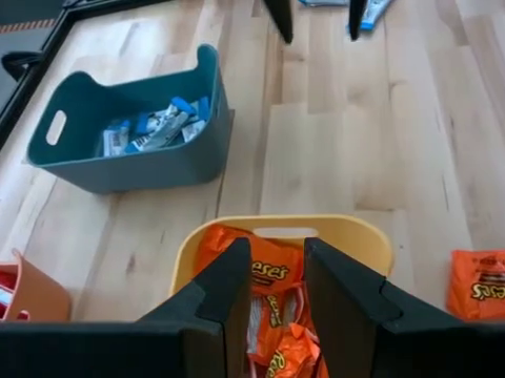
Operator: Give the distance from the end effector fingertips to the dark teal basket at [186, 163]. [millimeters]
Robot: 225 millimeters.
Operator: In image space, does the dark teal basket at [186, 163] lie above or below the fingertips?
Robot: Above.
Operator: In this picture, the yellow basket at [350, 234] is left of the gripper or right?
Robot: Right.
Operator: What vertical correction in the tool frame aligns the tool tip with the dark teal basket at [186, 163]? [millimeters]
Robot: Down: 28 millimeters.
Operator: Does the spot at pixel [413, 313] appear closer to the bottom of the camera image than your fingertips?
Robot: Yes.
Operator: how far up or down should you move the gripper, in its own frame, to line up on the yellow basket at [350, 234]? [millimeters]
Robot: Down: 50 millimeters.
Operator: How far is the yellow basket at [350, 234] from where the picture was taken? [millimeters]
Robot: 230 millimeters.
